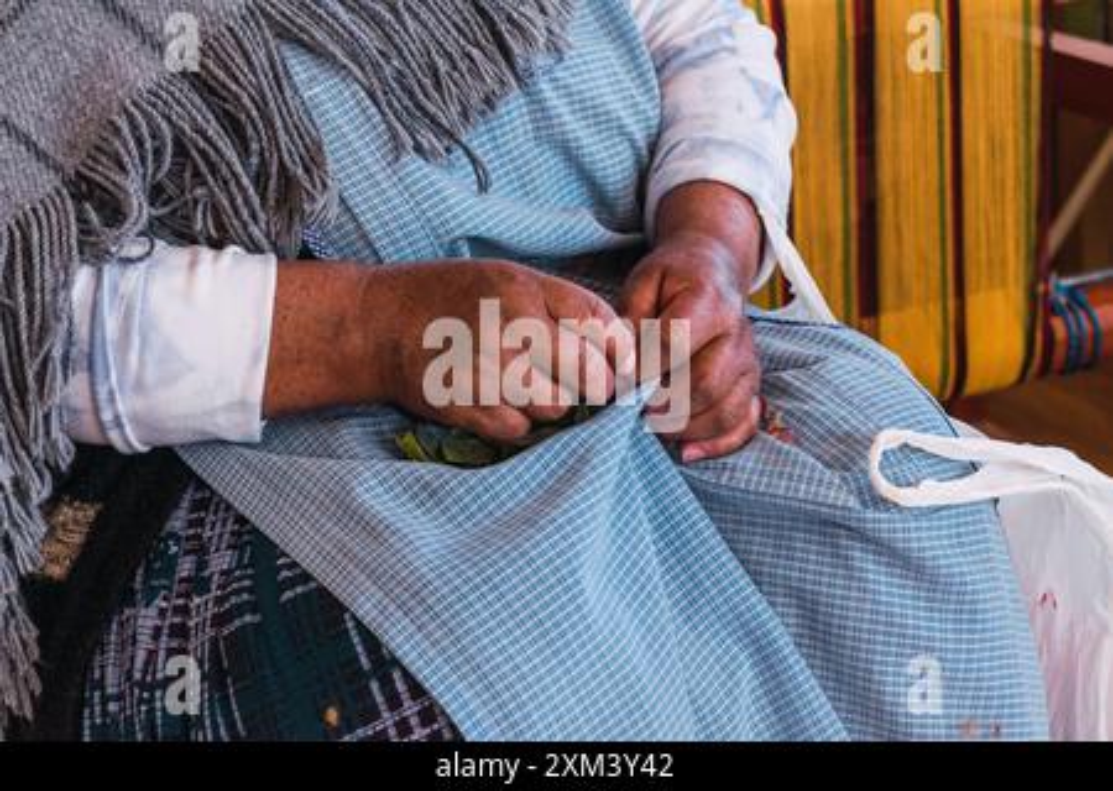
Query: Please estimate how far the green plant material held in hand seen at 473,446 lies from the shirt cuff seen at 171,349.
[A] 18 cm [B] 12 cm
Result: [A] 18 cm
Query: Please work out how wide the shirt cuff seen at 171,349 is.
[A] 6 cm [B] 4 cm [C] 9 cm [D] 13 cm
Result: [D] 13 cm
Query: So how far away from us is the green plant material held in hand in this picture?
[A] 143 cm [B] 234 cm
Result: [A] 143 cm
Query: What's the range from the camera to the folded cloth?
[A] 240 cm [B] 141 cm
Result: [B] 141 cm
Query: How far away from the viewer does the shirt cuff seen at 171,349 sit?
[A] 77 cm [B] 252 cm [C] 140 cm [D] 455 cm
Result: [C] 140 cm
